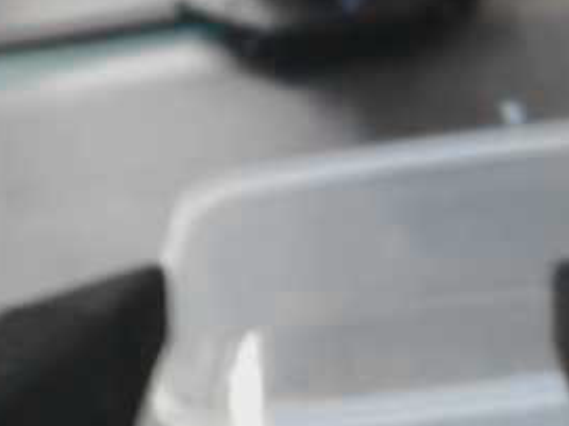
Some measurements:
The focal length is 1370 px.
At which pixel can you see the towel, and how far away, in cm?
Not in the image

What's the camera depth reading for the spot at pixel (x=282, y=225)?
Around 47.9 cm

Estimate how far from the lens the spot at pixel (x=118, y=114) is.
Around 63.0 cm

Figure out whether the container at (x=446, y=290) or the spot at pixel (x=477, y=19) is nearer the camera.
The container at (x=446, y=290)

